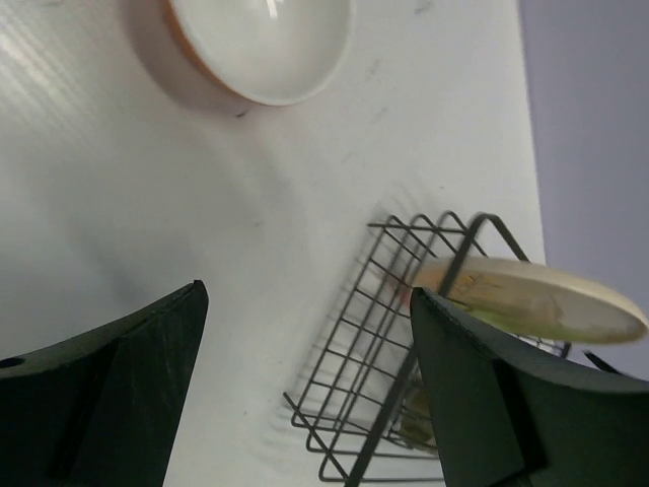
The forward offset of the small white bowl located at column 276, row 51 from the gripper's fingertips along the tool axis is 176 mm.
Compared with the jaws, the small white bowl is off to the left.
